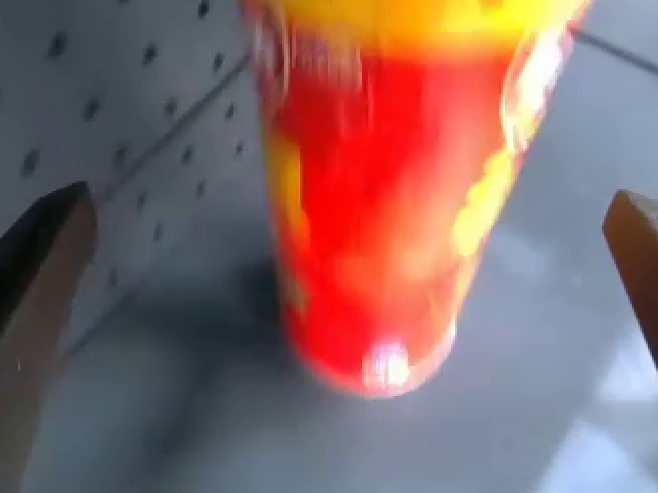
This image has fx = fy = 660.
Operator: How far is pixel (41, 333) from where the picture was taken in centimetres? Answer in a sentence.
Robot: The z-distance from the camera to pixel (41, 333) is 10 centimetres.
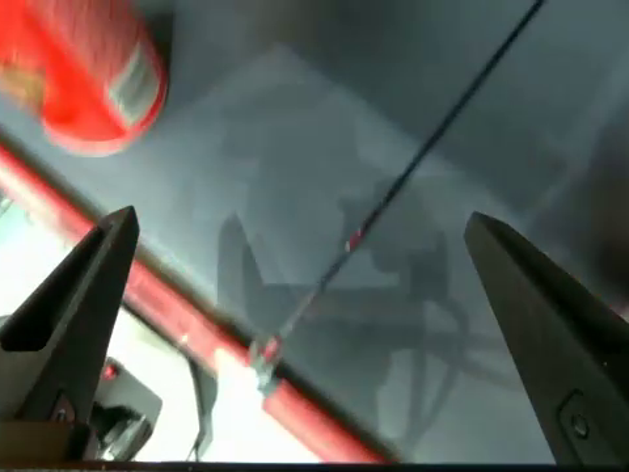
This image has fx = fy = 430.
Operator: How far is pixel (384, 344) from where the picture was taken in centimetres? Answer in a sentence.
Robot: The z-distance from the camera to pixel (384, 344) is 21 centimetres.
